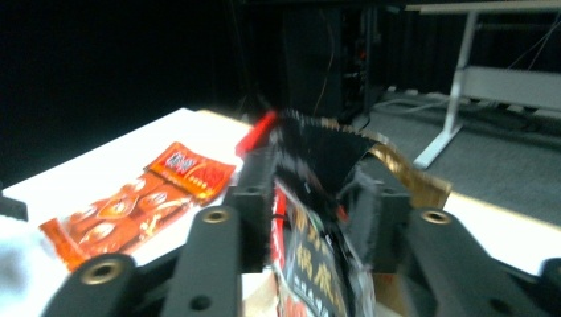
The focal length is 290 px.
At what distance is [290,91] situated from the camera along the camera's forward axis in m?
1.638

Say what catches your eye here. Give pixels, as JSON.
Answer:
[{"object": "crumpled bag", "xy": [318, 264]}]

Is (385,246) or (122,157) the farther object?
(122,157)

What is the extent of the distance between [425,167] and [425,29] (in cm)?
101.0

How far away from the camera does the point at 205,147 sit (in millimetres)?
586

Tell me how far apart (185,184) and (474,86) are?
59.96 inches

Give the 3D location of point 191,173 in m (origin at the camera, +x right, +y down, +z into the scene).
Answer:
(-0.153, 0.027, 0.495)

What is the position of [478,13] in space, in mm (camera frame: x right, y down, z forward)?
(888, -647, 1277)

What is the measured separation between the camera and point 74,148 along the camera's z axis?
115.1cm

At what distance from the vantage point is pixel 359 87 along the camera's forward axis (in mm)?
1874

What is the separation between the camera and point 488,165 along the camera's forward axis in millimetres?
1386

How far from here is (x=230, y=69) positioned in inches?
66.59

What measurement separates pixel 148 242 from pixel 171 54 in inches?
47.52

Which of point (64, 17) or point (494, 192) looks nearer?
point (64, 17)

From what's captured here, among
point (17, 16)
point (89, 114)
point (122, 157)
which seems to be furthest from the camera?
point (89, 114)

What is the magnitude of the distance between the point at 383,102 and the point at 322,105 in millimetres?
600

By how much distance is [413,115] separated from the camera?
185.3 centimetres

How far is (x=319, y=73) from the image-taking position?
5.327 feet
